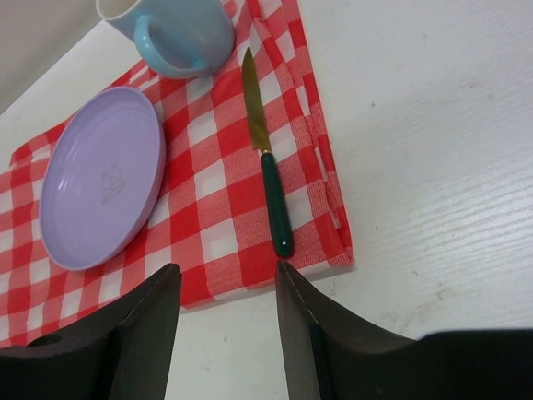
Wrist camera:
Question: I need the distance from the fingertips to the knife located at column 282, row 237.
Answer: 4.0 inches.

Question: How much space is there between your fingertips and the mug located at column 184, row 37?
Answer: 8.8 inches.

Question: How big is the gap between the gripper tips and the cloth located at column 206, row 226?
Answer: 5.8 inches.

